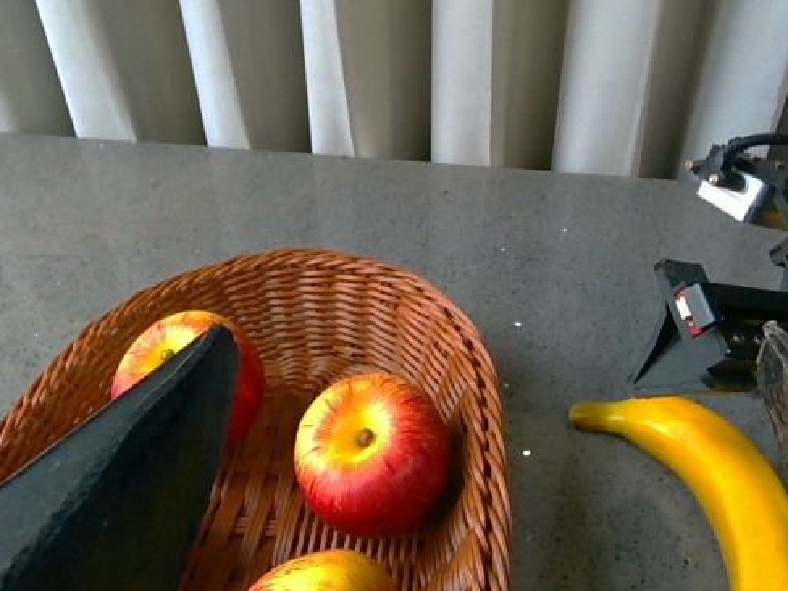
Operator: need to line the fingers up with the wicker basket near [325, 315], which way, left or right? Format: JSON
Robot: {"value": "left"}
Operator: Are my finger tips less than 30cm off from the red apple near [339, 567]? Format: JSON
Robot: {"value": true}
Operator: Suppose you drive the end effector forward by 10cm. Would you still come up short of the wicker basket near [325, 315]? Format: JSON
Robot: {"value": true}
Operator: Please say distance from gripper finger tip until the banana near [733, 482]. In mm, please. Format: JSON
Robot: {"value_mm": 273}
